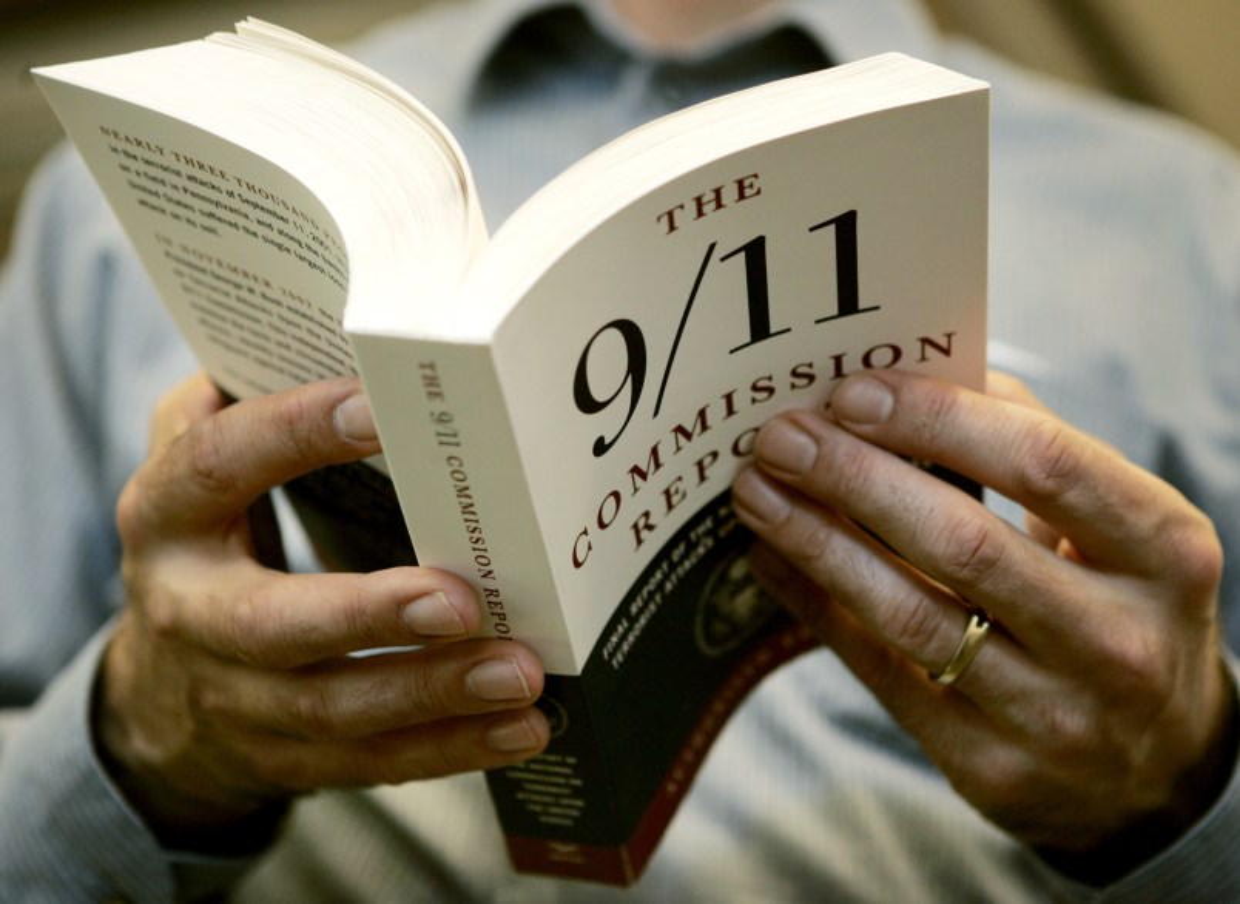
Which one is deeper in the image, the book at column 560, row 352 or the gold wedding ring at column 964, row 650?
the gold wedding ring

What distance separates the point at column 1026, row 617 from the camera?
roughly 380 millimeters

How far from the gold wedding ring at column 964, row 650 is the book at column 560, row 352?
roughly 119 millimeters

